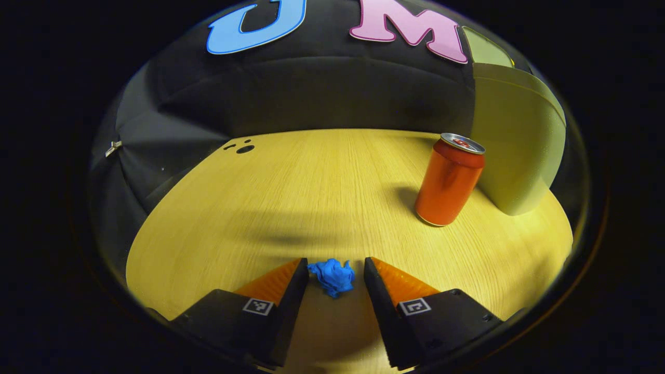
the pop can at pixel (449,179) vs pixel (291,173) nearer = The pop can at pixel (449,179).
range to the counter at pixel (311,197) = 0.23 meters.
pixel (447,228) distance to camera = 0.17 meters.
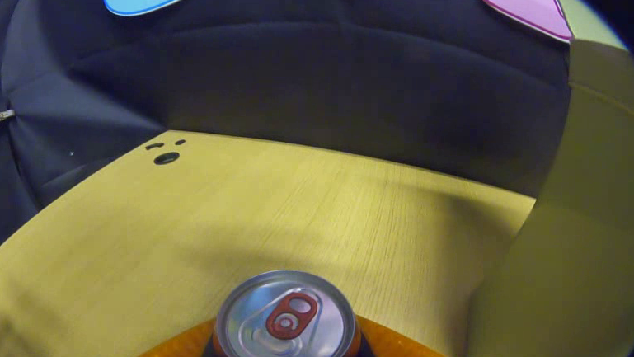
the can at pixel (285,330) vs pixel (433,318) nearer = The can at pixel (285,330).
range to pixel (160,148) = 0.53 meters.
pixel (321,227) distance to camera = 0.31 meters.
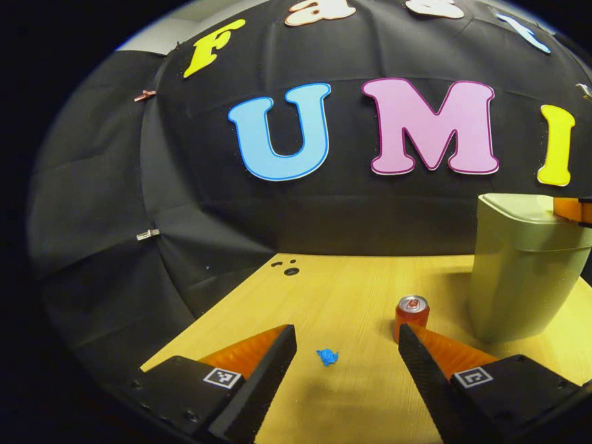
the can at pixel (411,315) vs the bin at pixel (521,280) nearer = The bin.
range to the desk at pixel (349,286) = 0.57 meters.
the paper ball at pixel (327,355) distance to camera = 0.33 meters.
